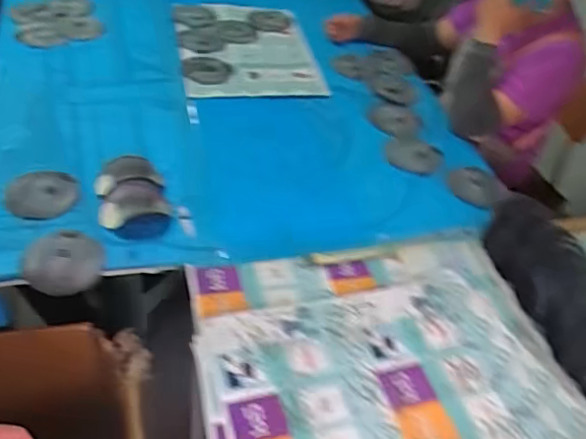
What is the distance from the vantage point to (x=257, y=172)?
1383 mm

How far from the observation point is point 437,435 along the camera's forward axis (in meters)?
0.894

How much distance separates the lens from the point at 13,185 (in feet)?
3.908

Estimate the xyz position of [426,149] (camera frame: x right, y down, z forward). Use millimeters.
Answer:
(337, -177, 1453)

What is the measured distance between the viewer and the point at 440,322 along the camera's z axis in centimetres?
107.0

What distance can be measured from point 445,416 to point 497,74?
3.308 ft

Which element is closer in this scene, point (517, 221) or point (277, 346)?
point (277, 346)

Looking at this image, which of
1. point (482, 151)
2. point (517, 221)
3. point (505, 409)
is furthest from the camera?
point (482, 151)

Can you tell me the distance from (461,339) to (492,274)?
196 mm

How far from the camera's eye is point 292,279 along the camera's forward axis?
42.81 inches

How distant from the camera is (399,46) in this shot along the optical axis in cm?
194.3

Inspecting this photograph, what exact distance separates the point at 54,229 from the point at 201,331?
0.379 metres

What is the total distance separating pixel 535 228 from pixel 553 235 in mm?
40

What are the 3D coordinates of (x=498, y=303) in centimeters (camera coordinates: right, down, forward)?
(39.8, 16.3, 112.5)

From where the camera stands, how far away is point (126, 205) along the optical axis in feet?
3.809

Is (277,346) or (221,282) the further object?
(221,282)

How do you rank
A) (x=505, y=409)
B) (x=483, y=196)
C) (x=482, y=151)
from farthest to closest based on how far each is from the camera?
(x=482, y=151)
(x=483, y=196)
(x=505, y=409)

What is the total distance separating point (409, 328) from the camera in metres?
1.043

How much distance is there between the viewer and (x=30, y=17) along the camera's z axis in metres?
1.866

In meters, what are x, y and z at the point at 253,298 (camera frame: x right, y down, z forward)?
(-0.074, 0.149, 1.068)

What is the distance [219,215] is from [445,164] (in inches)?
22.35

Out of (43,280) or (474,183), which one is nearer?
(43,280)

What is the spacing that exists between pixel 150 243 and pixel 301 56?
2.855ft
